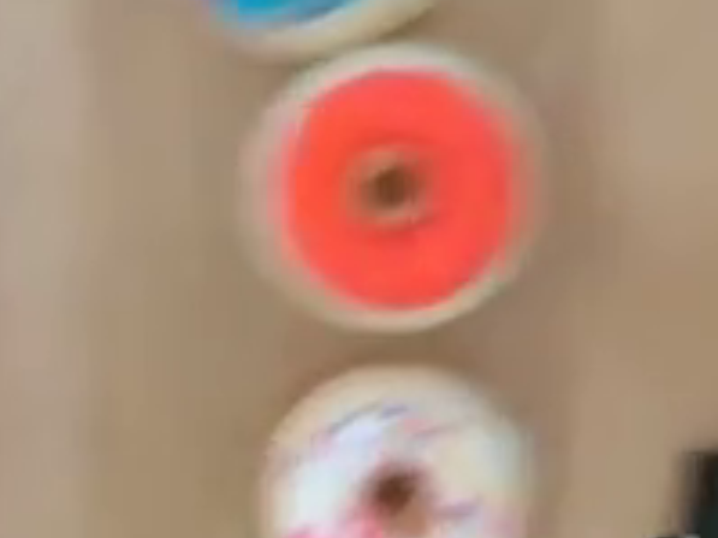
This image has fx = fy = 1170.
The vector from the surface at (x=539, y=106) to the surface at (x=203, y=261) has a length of 70mm.
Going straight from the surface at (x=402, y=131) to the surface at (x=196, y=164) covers 43mm.
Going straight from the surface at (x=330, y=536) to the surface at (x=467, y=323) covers 49mm.
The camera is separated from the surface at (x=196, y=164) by 225mm.
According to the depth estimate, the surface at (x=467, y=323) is 229mm from the camera.
